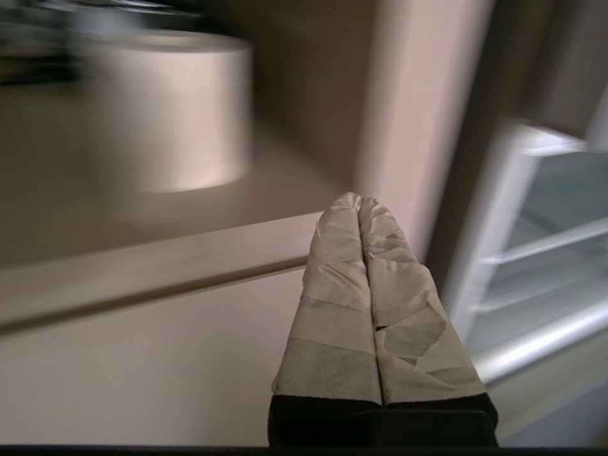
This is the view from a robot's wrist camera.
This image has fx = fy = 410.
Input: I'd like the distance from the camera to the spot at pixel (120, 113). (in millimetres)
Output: 235 mm
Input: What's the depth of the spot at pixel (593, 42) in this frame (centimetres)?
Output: 21.2 cm
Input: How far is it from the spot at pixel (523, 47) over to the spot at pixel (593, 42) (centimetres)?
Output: 3.8 cm
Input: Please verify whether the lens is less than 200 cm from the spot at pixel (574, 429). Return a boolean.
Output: true
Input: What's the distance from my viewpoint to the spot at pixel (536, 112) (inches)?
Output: 9.7 in
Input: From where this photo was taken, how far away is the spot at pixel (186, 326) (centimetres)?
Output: 28.8 cm
